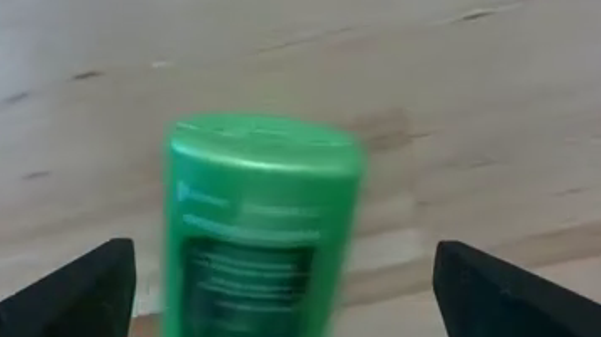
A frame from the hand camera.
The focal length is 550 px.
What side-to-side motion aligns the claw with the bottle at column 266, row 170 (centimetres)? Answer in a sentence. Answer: For the fingers to line up with the bottle at column 266, row 170, the hand should shift 0.5 centimetres left.
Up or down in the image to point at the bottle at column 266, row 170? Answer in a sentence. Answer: In my own camera frame, to point at the bottle at column 266, row 170 I have to go up.
